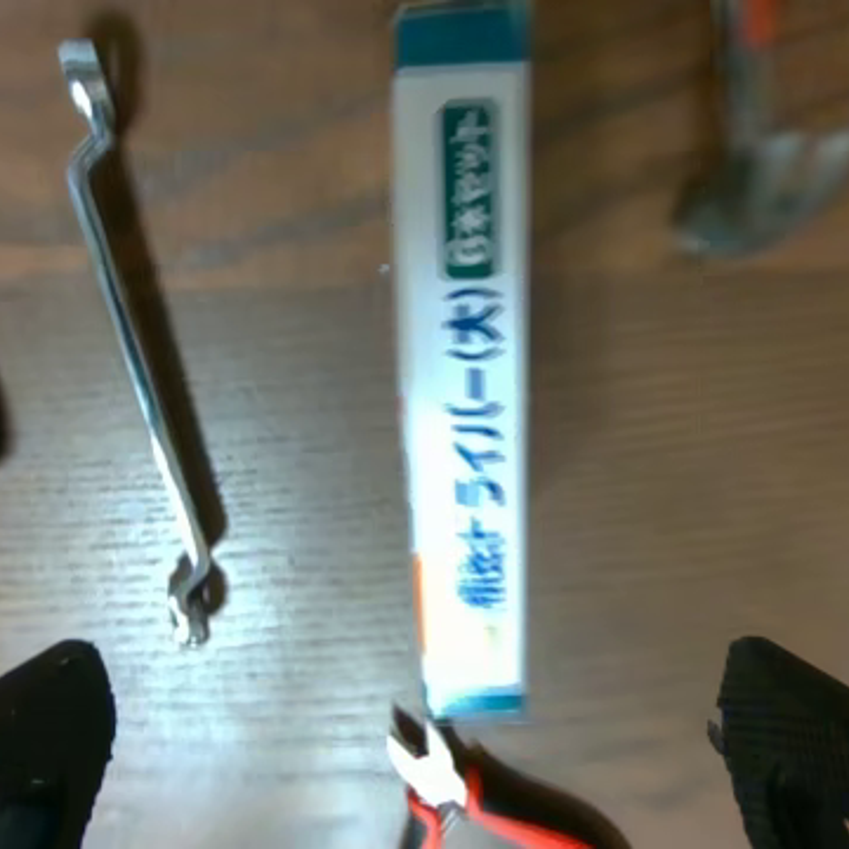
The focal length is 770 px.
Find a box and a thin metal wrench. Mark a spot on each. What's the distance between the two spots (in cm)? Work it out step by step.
Box: pixel (463, 38), depth ~ 12.0 cm
Thin metal wrench: pixel (74, 55), depth ~ 17.8 cm
Gap across the image ~ 9.0 cm
Depth gap = 17.8 - 12.0 = 5.8 cm
Total distance = sqrt(gap across the image**2 + depth gap**2) = sqrt(9.0**2 + 5.8**2) = 10.7 cm
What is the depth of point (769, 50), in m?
0.187
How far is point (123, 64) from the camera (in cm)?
19.0
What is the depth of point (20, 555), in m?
0.231
